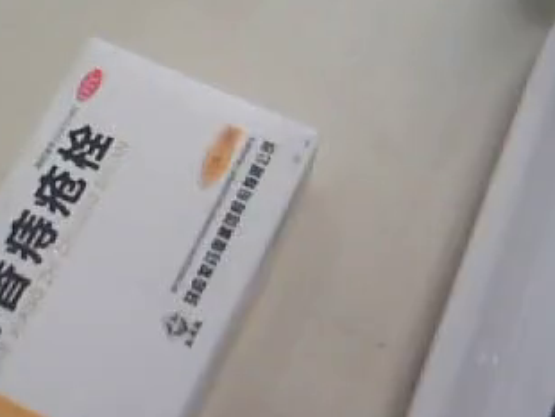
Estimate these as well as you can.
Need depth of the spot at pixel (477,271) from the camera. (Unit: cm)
20.8 centimetres
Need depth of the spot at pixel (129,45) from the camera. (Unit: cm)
23.7 centimetres
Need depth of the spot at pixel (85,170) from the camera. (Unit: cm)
18.9 centimetres
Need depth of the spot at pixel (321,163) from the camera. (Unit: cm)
22.7 centimetres
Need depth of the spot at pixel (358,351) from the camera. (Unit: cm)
20.8 centimetres
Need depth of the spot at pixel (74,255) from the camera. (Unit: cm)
18.1 centimetres
